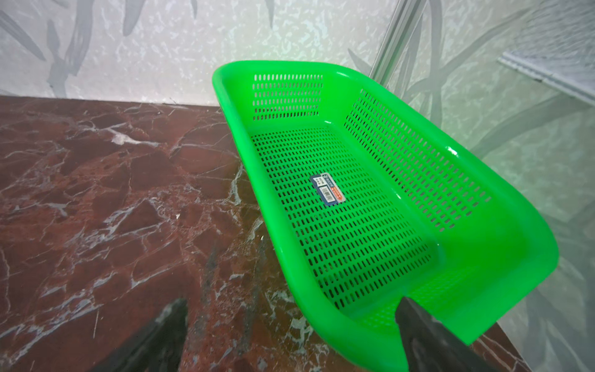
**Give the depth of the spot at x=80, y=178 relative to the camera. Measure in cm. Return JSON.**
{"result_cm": 25.8}

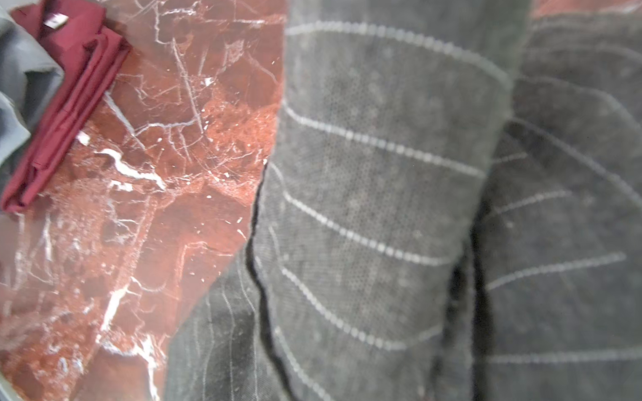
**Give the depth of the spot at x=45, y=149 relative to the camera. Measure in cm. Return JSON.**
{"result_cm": 35.7}

